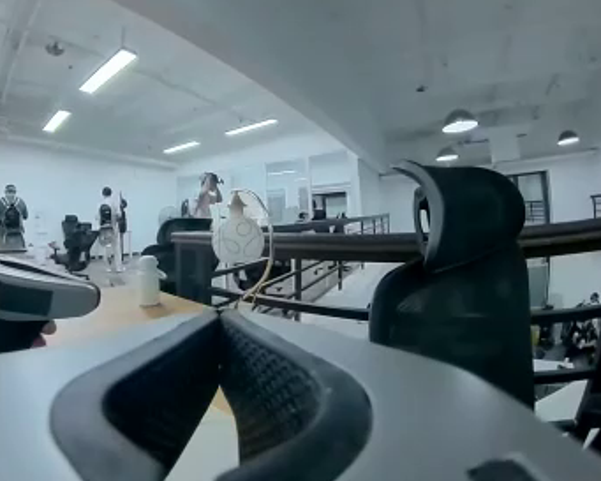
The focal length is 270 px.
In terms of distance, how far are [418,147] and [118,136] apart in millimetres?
6950

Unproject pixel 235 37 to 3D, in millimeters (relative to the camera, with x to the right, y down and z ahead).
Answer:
(-348, -1249, 1305)

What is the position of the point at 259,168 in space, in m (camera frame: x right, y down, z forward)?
(-0.795, -1.456, 5.228)

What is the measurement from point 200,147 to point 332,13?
3.954 metres

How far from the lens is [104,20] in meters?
1.813

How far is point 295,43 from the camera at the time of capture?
2042mm

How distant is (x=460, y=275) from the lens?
391 millimetres

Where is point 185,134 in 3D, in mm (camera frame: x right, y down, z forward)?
(-2527, -2345, 5230)

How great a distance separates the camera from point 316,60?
247.7 centimetres

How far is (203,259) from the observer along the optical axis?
1.095m

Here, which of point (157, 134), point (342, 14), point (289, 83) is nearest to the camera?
point (289, 83)

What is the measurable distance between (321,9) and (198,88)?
2.540 m

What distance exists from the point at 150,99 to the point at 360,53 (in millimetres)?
3690

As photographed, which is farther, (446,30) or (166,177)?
(166,177)

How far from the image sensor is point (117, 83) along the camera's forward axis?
3104 mm

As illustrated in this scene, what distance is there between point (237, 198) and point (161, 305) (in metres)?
0.547

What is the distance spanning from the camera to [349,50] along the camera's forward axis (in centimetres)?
310.0

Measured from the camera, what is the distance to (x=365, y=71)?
3621mm

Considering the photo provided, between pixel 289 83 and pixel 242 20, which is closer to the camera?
pixel 242 20

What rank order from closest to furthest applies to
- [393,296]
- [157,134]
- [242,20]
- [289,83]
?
[393,296], [242,20], [289,83], [157,134]

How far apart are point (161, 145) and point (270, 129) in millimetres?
2541

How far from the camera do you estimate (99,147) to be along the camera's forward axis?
14.471 ft

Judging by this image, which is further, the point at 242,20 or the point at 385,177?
the point at 385,177
